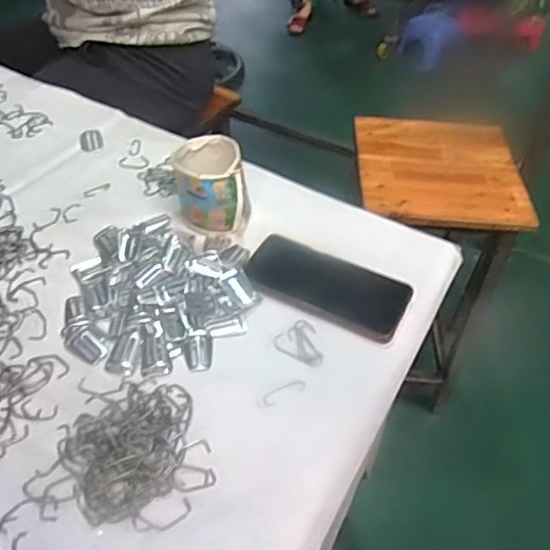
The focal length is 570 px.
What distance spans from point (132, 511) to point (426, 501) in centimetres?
90.1

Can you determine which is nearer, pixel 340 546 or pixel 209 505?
pixel 209 505

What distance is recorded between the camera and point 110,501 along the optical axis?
43.0cm

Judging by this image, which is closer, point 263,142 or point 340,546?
point 340,546

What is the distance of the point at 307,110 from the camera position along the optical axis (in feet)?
8.084

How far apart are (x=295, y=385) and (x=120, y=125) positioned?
47.1 cm

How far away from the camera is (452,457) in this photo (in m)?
1.297

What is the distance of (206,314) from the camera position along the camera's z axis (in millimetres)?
558

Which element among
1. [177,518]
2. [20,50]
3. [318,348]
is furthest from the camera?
[20,50]

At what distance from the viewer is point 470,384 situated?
140.8 centimetres

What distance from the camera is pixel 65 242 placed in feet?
2.049

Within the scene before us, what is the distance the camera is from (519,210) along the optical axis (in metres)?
0.962

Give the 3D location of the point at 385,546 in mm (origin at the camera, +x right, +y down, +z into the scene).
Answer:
(216, 529, 1109)

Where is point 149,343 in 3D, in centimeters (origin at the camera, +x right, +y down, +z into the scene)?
(-11.7, 6.4, 53.1)

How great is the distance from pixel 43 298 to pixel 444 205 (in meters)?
0.670

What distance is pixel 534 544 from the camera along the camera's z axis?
1.194 m

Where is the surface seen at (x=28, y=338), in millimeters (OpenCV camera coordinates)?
(-232, 59, 534)

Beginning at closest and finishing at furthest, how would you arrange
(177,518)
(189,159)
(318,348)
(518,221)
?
(177,518) < (318,348) < (189,159) < (518,221)

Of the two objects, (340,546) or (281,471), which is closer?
(281,471)

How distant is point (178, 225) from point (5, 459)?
301 millimetres

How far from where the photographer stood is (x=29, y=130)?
0.773 m

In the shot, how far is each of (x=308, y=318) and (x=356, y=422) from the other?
11.8cm

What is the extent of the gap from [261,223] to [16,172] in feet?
1.040
